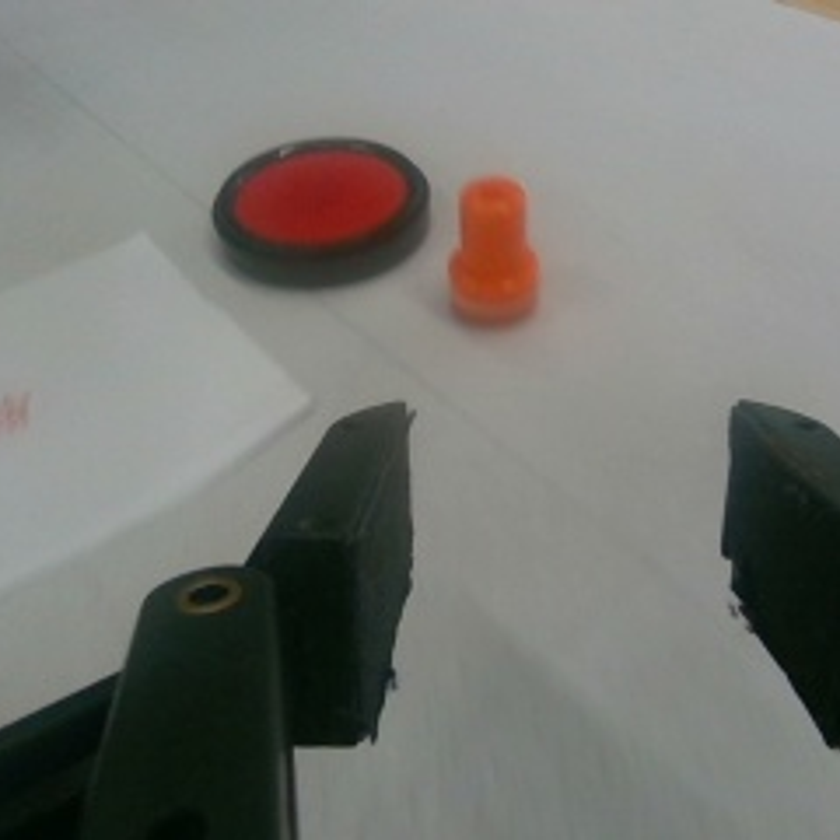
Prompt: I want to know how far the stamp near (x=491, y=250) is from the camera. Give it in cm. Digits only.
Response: 21.3

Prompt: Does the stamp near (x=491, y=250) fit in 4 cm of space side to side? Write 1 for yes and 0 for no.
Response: 1

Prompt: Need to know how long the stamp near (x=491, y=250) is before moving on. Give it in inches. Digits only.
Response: 1.6

